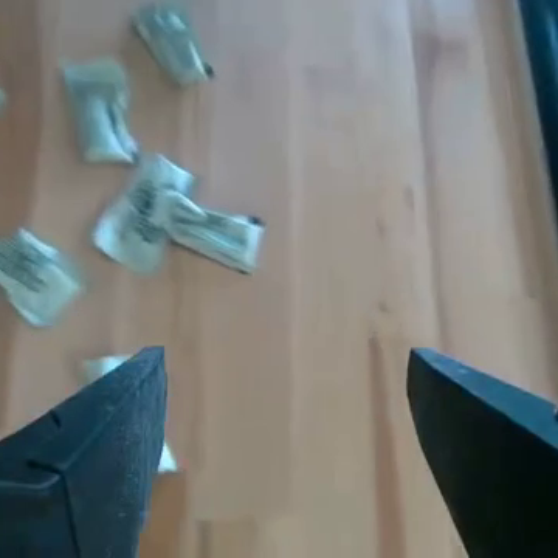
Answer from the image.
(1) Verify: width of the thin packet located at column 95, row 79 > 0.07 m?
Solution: No
